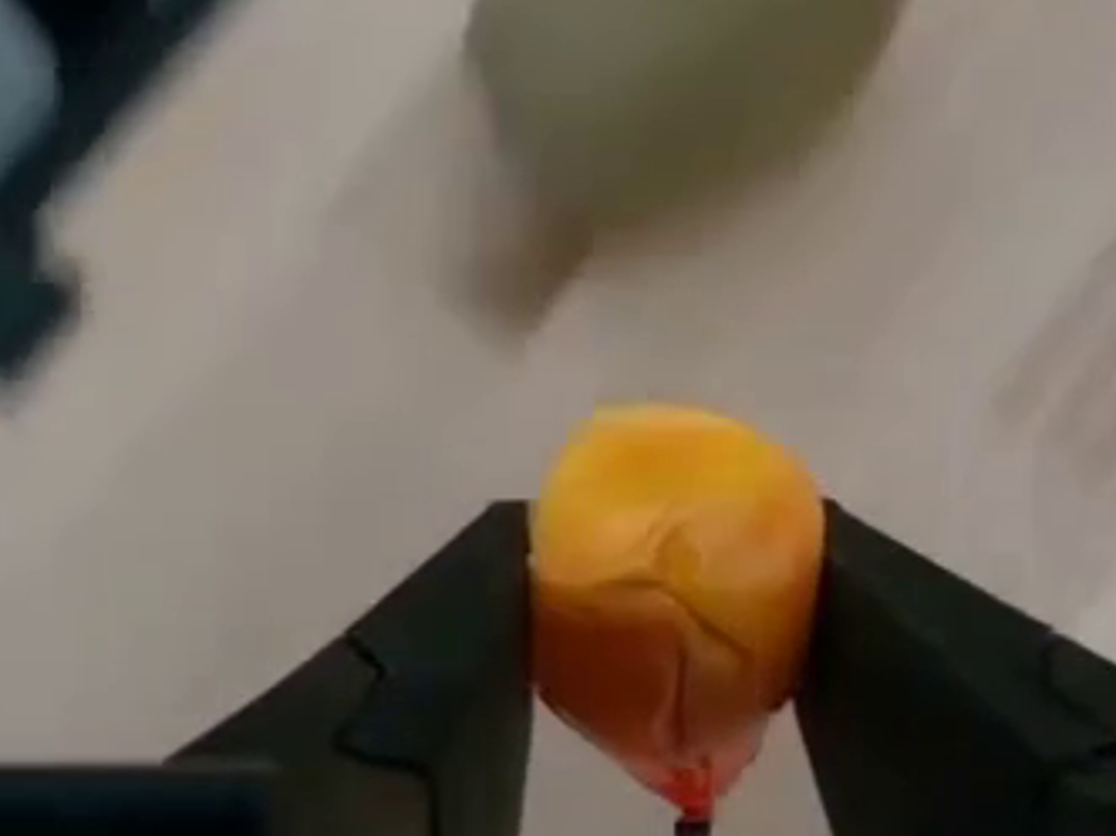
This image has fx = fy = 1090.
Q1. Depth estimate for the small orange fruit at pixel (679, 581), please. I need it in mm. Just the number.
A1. 84

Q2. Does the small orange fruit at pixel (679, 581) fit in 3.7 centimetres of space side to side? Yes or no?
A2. yes

